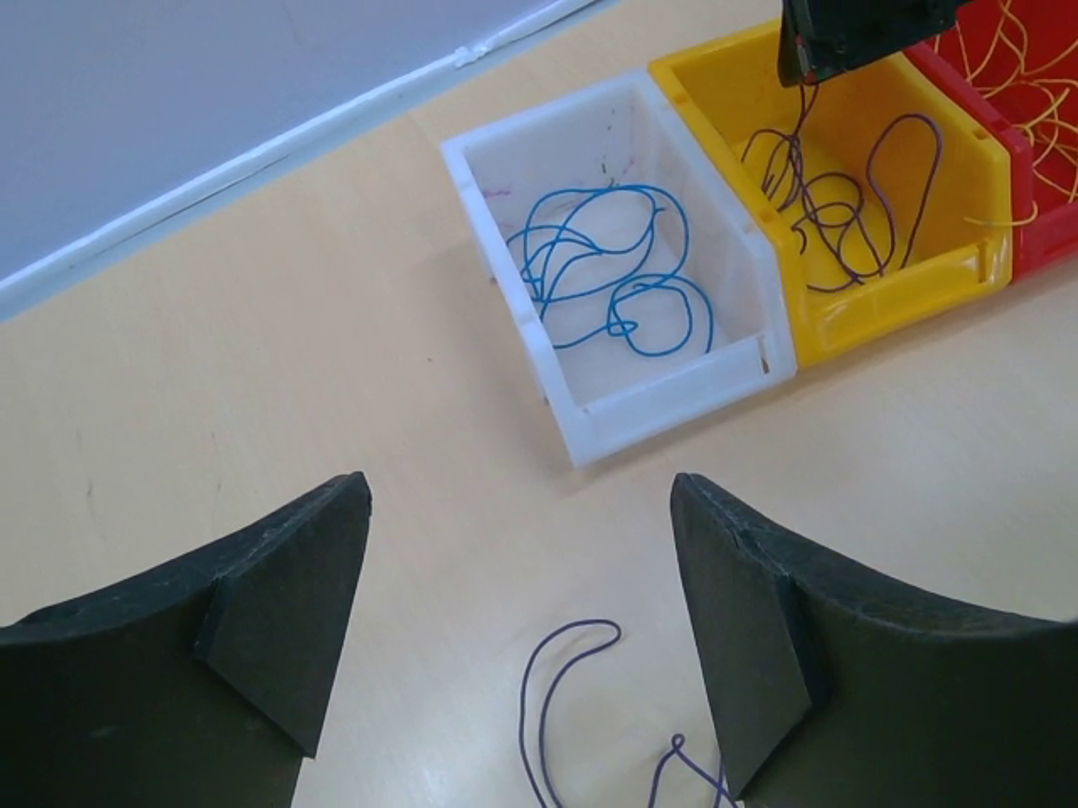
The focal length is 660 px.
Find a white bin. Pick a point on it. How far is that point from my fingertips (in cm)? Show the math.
Where the fingertips would meet: at (518, 485), depth ~ 14.9 cm
White bin: at (615, 133), depth ~ 37.3 cm
Forward = object depth - fingertip depth = 37.3 - 14.9 = 22.4 cm
Right of the fingertips ~ 4.7 cm
Down from the fingertips ~ -17.5 cm
Total distance = sqrt(forward**2 + right**2 + down**2) = sqrt(22.4**2 + 4.7**2 + (-17.5)**2) = 28.8 cm
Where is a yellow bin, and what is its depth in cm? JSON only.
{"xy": [725, 88], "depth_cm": 37.5}
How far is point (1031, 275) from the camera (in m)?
0.362
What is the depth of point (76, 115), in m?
0.404
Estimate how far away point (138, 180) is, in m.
0.455
